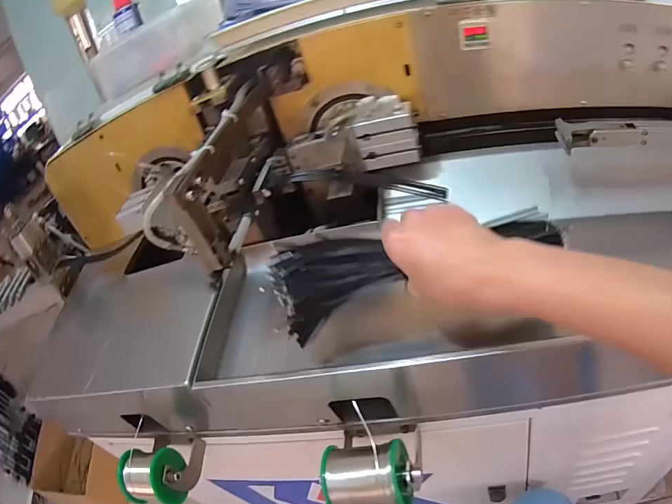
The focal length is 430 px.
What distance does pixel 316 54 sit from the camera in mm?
462

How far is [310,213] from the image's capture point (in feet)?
1.997

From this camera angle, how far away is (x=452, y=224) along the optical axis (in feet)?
0.958

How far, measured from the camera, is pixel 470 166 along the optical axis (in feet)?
1.588

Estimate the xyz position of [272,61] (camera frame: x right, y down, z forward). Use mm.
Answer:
(-96, -241, 508)

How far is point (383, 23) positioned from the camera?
1.396 ft

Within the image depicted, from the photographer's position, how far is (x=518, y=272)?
9.66 inches

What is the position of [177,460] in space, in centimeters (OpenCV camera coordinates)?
(-21.3, 23.5, 45.8)

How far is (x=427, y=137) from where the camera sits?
533 millimetres

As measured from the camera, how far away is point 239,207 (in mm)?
489

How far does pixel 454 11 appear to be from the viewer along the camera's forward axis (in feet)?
1.304

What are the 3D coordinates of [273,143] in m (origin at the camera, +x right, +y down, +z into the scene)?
(-0.087, -0.140, 0.542)
